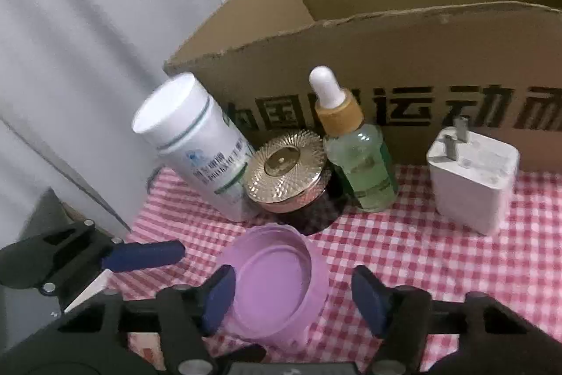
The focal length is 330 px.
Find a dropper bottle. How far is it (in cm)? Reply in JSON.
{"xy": [354, 145], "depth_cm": 15.7}
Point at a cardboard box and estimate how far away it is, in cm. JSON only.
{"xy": [513, 28], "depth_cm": 9.5}
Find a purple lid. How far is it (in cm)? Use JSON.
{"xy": [281, 271], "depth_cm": 16.4}
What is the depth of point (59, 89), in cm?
86.8
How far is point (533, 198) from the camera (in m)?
0.152
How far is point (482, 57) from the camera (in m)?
0.114
